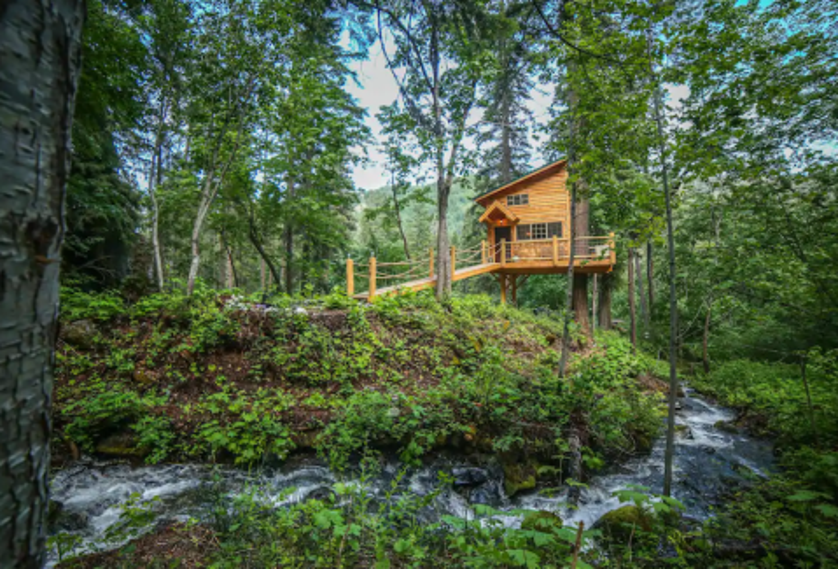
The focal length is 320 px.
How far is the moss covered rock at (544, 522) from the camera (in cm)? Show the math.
Edge pixels: (523, 519), (562, 524)
Real size ≈ 28.1 cm
Size in the image = √((562 - 523)² + (524 - 519)²) = 39 px
Distance from the camera = focal length × real size / size in the image = 320 × 28.1 / 39 = 230.6 cm
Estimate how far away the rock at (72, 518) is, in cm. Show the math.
Edge pixels: (50, 519), (89, 519)
Real size ≈ 38.5 cm
Size in the image = 89 - 50 = 39 px
Distance from the camera = focal length × real size / size in the image = 320 × 38.5 / 39 = 315.9 cm
